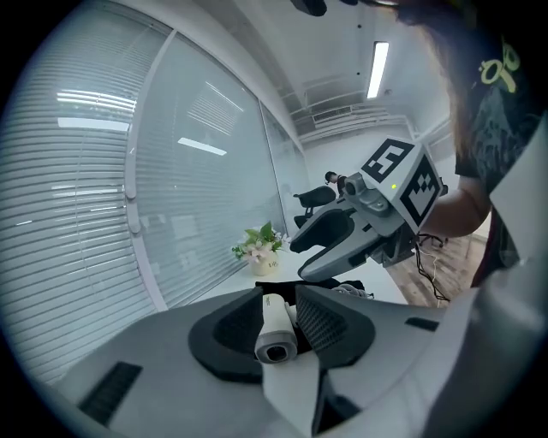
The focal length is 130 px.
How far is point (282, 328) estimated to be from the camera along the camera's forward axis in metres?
0.15

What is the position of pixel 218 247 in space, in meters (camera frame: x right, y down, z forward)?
(-0.254, 0.122, 0.546)

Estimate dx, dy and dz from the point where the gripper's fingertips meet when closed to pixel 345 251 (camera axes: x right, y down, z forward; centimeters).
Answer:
(6.5, -2.1, 1.2)

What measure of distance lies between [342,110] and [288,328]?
370.2 cm

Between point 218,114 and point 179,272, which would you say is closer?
point 179,272

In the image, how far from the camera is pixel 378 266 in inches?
14.15

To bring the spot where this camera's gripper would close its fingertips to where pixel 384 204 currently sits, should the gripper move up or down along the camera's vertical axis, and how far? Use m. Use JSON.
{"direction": "up", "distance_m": 0.070}

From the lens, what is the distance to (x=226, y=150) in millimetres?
665

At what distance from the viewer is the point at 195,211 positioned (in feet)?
1.54

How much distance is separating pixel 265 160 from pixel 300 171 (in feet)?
4.67

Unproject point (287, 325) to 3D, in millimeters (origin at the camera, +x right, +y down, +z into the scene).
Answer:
(19, 161, 165)

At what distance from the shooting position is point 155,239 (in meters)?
0.31

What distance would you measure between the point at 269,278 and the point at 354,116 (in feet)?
12.17

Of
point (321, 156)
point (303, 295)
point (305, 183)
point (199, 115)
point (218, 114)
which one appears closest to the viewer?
point (303, 295)

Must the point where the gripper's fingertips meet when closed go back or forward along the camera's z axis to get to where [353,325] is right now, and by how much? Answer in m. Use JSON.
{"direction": "back", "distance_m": 0.063}

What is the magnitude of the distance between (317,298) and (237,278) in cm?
50.7

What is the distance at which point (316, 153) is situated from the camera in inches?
122.05

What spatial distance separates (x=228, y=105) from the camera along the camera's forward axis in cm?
70.0

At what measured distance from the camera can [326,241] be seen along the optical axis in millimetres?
200

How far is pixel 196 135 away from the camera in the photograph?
1.581ft

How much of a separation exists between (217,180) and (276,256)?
17.97 inches

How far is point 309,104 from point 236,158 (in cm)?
295.6

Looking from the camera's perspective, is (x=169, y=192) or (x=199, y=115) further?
(x=199, y=115)

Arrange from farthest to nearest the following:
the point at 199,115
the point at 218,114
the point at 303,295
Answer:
the point at 218,114 → the point at 199,115 → the point at 303,295

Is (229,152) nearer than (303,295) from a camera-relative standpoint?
No

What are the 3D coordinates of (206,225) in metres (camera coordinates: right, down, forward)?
(-0.290, 0.020, 0.509)

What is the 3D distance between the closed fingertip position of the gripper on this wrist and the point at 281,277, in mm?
390
